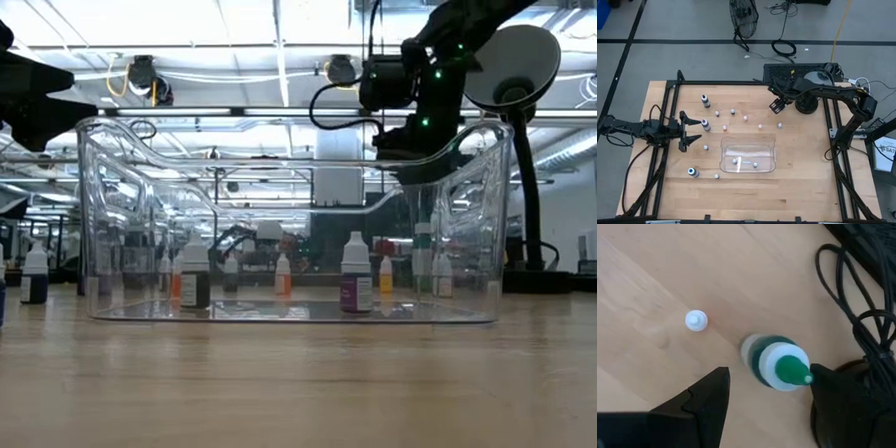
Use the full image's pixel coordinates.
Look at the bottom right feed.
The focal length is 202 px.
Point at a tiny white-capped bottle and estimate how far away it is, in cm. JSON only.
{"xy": [695, 320], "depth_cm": 15.1}
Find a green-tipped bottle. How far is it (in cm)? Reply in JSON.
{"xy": [778, 364], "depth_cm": 10.6}
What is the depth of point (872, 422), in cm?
6.0
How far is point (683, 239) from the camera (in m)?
0.186
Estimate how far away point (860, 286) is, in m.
0.192
